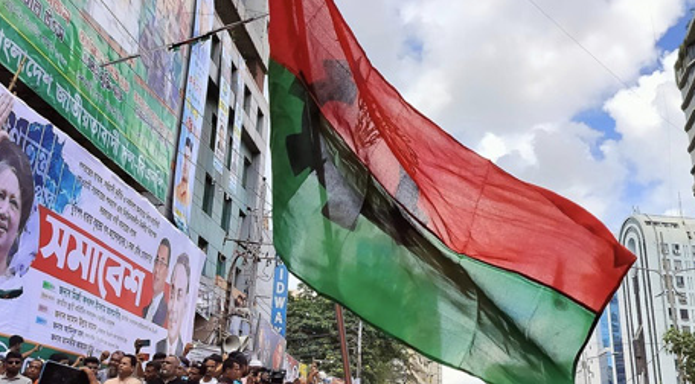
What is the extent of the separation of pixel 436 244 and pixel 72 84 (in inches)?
442

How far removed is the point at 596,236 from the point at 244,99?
28524mm

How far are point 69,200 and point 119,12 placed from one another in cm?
525

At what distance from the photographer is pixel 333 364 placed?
40.4m

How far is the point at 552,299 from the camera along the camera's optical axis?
420cm

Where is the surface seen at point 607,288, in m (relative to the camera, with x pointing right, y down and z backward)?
(1.46, 0.55, -4.15)

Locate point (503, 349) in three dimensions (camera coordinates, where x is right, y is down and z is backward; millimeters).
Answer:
(890, 903, -4183)

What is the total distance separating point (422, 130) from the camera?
4.46 m

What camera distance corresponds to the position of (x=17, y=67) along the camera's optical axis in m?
11.9

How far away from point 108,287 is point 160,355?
16.2 feet

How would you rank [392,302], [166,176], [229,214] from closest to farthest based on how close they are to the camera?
[392,302]
[166,176]
[229,214]

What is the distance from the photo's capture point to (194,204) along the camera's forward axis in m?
25.2

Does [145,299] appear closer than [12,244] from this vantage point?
No

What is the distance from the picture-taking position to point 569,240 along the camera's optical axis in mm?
4303

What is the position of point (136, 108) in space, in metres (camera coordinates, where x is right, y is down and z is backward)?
(-4.88, -1.92, -16.57)

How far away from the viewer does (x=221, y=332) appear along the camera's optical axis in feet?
77.7

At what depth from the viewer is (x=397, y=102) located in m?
4.47

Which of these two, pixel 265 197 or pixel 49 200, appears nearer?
pixel 49 200

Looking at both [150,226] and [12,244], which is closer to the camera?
[12,244]

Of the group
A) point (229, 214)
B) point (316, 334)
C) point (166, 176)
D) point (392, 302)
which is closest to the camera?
point (392, 302)

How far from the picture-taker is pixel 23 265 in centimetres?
1107

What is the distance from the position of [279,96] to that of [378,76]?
71 cm

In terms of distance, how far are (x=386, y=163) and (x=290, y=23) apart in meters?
0.98
